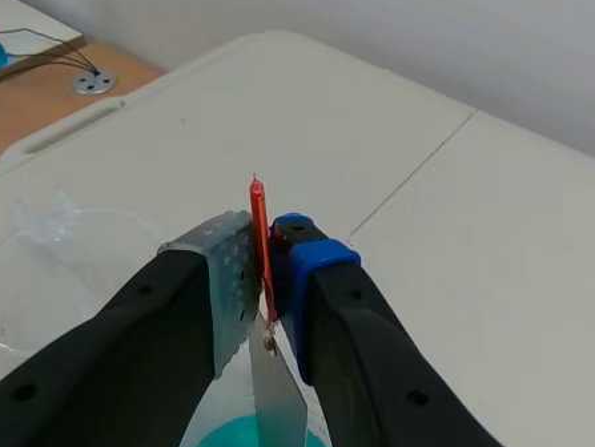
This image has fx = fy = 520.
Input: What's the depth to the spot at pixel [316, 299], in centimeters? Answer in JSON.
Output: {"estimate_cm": 9.7}
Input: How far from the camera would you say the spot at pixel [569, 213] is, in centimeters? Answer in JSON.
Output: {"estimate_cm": 42.9}
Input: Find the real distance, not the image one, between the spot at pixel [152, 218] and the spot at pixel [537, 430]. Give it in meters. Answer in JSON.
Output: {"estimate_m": 0.305}
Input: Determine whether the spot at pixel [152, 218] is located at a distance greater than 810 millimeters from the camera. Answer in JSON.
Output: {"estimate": false}
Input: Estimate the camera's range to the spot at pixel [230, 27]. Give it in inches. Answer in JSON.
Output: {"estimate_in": 30.6}
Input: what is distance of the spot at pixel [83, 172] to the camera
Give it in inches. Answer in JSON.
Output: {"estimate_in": 17.3}
